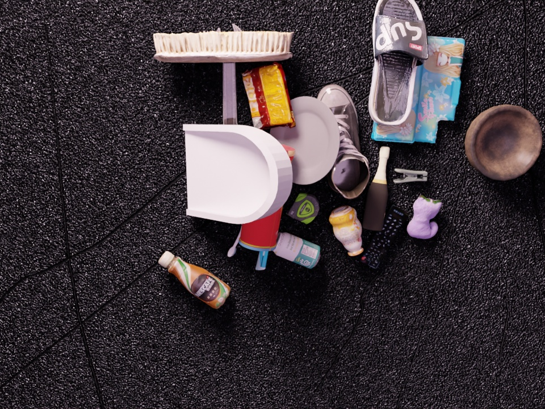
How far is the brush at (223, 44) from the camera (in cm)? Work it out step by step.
Edge pixels: (154, 46), (290, 46)
Real span parallel to the image plane ~ 26.4 cm
Apparent span = 290 - 154 = 136 px
Focal length ~ 520 px
Distance = focal length * real span / apparent span = 520 * 26.4 / 136 = 100.9 cm
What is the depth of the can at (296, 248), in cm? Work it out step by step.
Edge pixels: (277, 242), (319, 259)
Real span parallel to the image plane ~ 10.1 cm
Apparent span = sqrt((319 - 277)**2 + (259 - 242)**2) = 45 px
Distance = focal length * real span / apparent span = 520 * 10.1 / 45 = 116.7 cm
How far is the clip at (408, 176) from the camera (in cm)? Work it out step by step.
Edge pixels: (394, 171), (427, 173)
Real span parallel to the image plane ~ 7.5 cm
Apparent span = sqrt((427 - 394)**2 + (173 - 171)**2) = 33 px
Distance = focal length * real span / apparent span = 520 * 7.5 / 33 = 118.2 cm
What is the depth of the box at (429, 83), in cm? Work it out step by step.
Edge pixels: (464, 40), (398, 142)
Real span parallel to the image plane ~ 26.0 cm
Apparent span = sqrt((464 - 398)**2 + (142 - 40)**2) = 121 px
Distance = focal length * real span / apparent span = 520 * 26.0 / 121 = 111.7 cm
